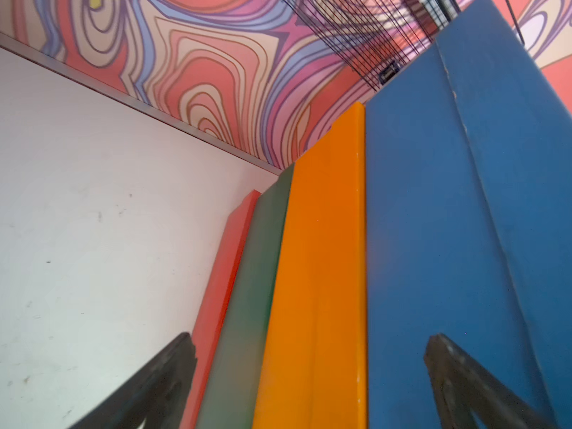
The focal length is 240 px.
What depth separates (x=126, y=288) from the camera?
38.7 centimetres

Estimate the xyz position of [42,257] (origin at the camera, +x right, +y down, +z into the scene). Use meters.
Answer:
(-0.320, 0.053, 0.351)

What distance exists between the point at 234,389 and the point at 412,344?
7.61 inches

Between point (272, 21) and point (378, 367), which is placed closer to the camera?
point (378, 367)

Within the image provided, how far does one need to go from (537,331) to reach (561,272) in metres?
0.024

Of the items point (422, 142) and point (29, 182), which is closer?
point (422, 142)

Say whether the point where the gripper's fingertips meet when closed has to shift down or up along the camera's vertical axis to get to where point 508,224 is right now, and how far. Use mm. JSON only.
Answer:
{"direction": "up", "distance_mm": 45}

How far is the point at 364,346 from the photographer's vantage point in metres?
0.147

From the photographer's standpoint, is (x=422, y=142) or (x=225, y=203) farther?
(x=225, y=203)

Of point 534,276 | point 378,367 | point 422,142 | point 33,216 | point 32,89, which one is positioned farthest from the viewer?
point 32,89

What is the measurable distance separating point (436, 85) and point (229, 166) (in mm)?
461

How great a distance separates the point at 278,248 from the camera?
0.923 ft

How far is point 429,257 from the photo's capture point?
13.4cm

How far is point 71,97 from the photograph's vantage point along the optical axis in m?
0.437

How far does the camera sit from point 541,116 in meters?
0.111

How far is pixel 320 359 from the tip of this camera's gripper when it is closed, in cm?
8.6

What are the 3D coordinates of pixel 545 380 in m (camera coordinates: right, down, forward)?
(0.096, 0.057, 0.080)

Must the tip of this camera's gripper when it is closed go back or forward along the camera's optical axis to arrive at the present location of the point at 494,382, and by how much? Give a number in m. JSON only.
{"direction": "back", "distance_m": 0.031}

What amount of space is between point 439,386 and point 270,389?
0.154 metres

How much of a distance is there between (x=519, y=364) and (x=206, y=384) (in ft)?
1.027

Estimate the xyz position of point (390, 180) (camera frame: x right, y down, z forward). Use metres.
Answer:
(0.083, -0.025, 0.181)

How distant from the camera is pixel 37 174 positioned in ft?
1.240

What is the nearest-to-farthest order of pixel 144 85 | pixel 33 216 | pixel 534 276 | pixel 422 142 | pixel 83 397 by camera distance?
pixel 534 276
pixel 422 142
pixel 83 397
pixel 33 216
pixel 144 85

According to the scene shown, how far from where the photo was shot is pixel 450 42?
0.182 m

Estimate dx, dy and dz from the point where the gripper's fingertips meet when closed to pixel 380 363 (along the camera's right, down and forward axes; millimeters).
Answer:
(46, 31, 40)

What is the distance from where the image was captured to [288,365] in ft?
0.627

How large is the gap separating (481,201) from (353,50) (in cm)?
38.8
